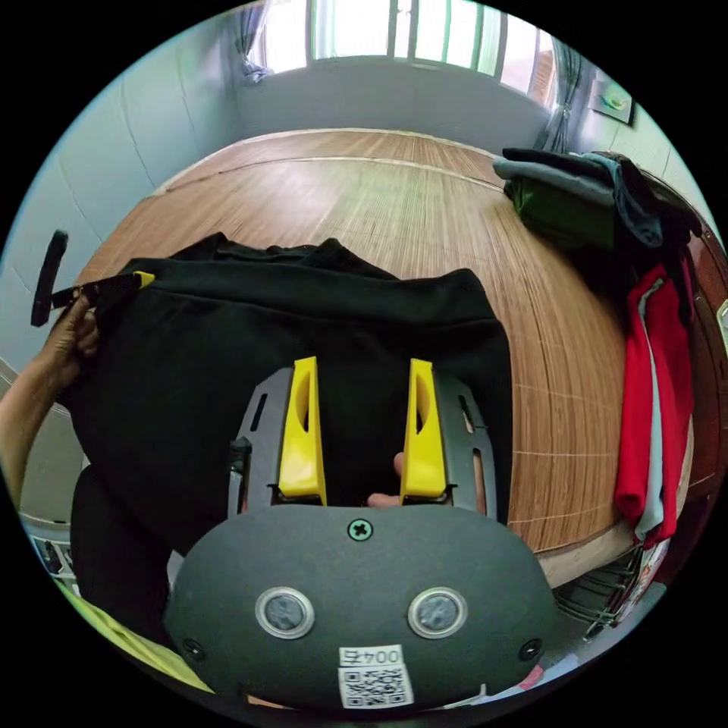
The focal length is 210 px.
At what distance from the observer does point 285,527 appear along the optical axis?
4.7 centimetres

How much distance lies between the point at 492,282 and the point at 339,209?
261mm

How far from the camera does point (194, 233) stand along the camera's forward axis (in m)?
0.28

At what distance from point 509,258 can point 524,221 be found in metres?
0.18

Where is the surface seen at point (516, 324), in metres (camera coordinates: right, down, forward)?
(0.184, -0.053, 0.208)

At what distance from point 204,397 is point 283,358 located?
0.271 feet

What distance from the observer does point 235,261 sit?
224 mm

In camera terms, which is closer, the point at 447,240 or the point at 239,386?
the point at 239,386

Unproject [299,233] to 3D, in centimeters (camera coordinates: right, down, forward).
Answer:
(-8.9, -19.4, 26.1)

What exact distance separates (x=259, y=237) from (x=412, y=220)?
0.775ft

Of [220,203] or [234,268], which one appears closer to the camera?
[234,268]

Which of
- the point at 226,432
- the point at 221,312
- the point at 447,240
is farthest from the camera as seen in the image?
the point at 447,240

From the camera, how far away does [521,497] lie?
13.6cm

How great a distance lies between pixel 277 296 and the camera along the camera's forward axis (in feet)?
0.65

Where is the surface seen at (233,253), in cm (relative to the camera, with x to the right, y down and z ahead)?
(-17.0, -15.4, 22.7)

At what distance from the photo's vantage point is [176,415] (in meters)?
0.15

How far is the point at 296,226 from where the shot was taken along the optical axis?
0.27 metres

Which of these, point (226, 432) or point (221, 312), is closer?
point (226, 432)

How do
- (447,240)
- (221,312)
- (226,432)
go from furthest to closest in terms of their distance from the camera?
(447,240), (221,312), (226,432)

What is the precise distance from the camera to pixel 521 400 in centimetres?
17.3

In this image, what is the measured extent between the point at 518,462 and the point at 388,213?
0.38 metres

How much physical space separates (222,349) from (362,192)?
36.6 cm

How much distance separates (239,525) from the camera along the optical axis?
45mm
